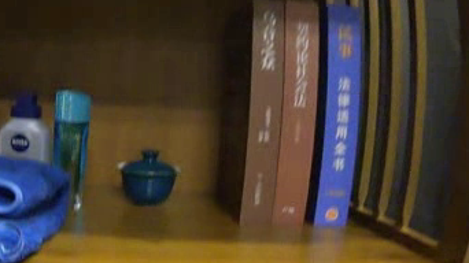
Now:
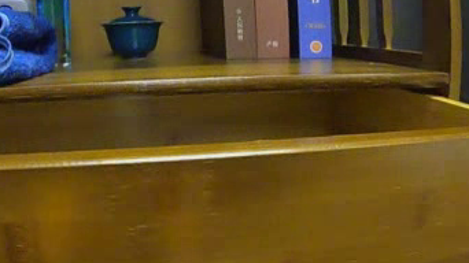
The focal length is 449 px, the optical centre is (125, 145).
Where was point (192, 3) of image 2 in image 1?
[213, 144]
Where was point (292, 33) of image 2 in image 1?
[310, 200]
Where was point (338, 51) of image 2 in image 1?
[353, 218]
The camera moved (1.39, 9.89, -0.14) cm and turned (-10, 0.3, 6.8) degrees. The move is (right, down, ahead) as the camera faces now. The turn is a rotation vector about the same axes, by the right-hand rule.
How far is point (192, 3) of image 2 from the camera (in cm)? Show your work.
Same point in image 1: (213, 144)
Lens distortion: too large to triangulate
Depth ~ 59.3 cm
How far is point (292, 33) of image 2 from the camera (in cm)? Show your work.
Same point in image 1: (310, 200)
Lens distortion: too large to triangulate
Depth ~ 45.1 cm
